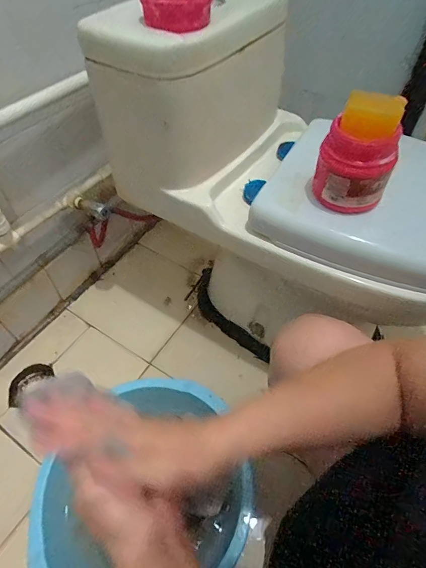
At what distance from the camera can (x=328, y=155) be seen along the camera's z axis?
0.459m

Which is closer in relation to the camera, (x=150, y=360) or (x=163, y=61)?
(x=163, y=61)

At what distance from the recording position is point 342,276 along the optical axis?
505 millimetres

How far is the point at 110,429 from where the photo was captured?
293 mm

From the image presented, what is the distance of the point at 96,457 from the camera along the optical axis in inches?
10.56

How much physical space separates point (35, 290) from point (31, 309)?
55 millimetres

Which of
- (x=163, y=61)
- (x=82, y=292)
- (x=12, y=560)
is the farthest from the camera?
(x=82, y=292)

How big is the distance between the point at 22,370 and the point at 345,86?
98.4cm

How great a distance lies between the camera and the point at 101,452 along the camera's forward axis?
0.888 ft

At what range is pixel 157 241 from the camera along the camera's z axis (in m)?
1.077

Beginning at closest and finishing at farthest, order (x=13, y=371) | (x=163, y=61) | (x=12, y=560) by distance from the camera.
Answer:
(x=163, y=61)
(x=12, y=560)
(x=13, y=371)

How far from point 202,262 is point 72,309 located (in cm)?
39.2

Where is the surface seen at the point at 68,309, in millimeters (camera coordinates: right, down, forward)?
(-401, 71, 955)

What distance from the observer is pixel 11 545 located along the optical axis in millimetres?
662

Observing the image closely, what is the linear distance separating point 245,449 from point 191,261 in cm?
78.0

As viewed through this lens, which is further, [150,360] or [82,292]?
[82,292]

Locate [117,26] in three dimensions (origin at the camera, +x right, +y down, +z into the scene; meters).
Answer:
(-0.125, -0.338, 0.451)

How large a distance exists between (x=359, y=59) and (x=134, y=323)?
769mm

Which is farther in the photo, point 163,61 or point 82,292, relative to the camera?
point 82,292

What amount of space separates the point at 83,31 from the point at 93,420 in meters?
0.495

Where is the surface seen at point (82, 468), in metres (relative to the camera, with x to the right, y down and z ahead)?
(-0.099, 0.141, 0.262)

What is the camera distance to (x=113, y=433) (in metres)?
0.289

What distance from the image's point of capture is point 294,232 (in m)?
0.516
